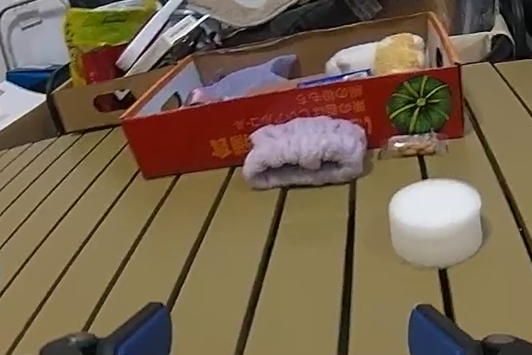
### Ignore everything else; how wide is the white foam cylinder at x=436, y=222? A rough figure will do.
~6 cm

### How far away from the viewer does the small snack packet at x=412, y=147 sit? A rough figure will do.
~44 cm

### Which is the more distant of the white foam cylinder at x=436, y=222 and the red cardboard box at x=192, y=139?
the red cardboard box

